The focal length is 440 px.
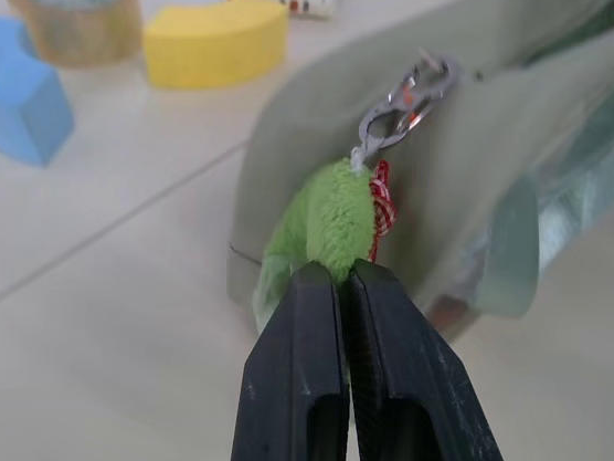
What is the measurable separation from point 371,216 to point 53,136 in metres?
0.278

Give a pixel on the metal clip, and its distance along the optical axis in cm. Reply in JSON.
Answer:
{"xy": [405, 96], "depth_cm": 11.6}

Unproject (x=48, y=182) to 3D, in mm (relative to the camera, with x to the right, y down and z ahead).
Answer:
(-170, -31, 282)

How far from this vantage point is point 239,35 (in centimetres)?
34.7

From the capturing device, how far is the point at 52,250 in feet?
0.820

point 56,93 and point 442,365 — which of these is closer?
point 442,365

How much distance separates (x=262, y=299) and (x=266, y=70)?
30.8 cm

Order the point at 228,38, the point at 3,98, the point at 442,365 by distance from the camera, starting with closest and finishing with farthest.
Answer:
the point at 442,365 → the point at 3,98 → the point at 228,38

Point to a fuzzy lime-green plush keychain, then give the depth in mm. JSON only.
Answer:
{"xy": [326, 218], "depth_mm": 98}

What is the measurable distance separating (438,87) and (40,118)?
0.269 metres

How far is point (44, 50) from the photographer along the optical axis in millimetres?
348

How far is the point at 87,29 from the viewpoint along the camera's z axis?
0.348 meters

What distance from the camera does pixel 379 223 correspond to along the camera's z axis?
11.2 centimetres

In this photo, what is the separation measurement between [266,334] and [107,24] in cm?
37.4

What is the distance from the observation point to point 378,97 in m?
0.123

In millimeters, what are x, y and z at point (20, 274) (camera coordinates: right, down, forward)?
(-160, 25, 238)

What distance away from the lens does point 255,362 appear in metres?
0.066

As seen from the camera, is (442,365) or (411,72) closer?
(442,365)

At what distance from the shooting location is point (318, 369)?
62 mm
